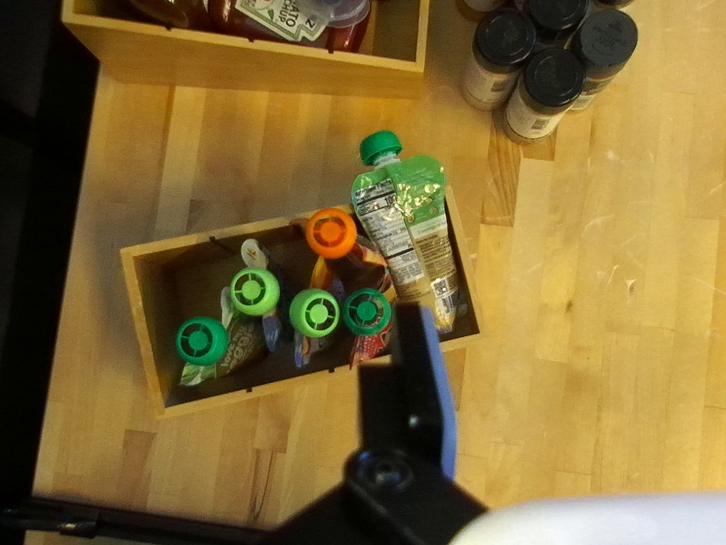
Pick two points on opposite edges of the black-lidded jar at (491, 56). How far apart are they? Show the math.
Actual size ~ 4.0 cm
Opposite edges: (472, 47), (520, 71)
Size in the image = sqrt((520 - 472)**2 + (71 - 47)**2) = 54 px
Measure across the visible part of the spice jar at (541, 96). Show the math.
Actual size ~ 4.0 cm
Opposite edges: (517, 83), (566, 109)
Size in the image = sqrt((566 - 517)**2 + (109 - 83)**2) = 55 px
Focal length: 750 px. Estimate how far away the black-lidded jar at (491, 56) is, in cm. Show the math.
Depth = focal length * actual size / size in the image = 750 * 4.0 / 54 = 55.6 cm
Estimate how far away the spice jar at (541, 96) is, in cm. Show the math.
Depth = focal length * actual size / size in the image = 750 * 4.0 / 55 = 54.5 cm
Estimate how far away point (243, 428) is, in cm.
63.9
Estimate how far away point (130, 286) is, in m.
0.577
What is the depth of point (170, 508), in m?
0.636
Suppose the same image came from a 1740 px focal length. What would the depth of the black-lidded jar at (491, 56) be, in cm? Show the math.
Depth = focal length * actual size / size in the image = 1740 * 4.0 / 54 = 128.9 cm
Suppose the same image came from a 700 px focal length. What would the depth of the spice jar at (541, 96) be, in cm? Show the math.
Depth = focal length * actual size / size in the image = 700 * 4.0 / 55 = 50.9 cm
